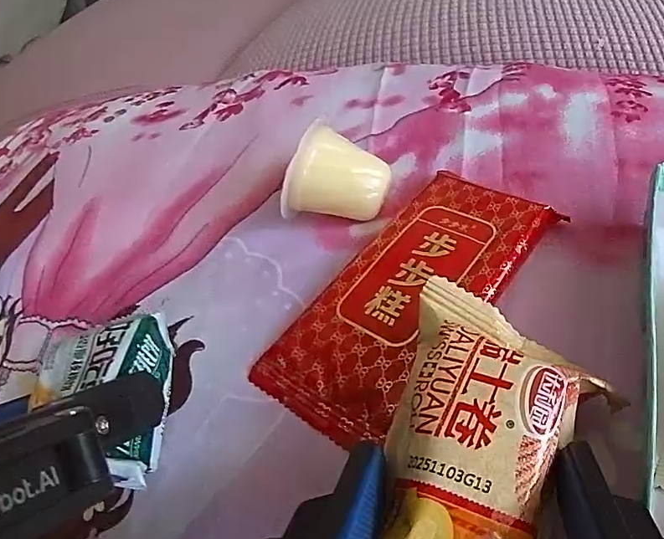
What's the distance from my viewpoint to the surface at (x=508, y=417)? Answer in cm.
10.3

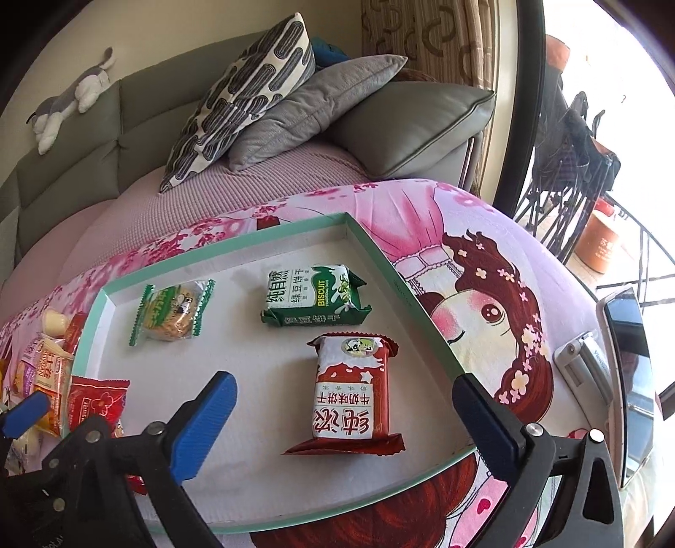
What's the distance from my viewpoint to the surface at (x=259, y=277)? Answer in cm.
23.2

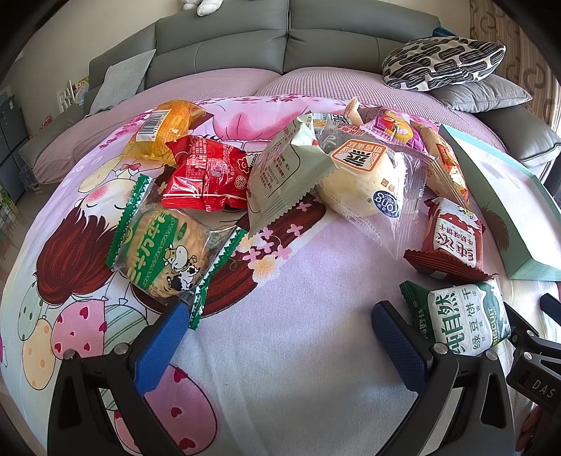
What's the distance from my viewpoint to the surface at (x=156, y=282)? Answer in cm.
9.8

